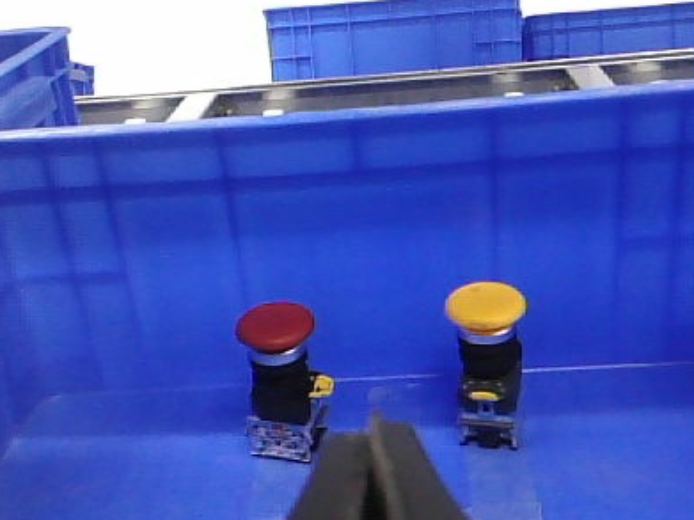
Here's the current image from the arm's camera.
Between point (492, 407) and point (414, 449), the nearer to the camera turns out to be point (414, 449).
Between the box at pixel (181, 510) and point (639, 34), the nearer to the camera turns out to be the box at pixel (181, 510).
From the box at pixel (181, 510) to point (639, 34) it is 143.4cm.
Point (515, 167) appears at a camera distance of 43.6cm.
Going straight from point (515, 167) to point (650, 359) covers 13.7cm.
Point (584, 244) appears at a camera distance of 45.1cm.
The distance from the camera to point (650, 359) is 47.7cm.
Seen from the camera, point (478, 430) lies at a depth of 43.1cm.
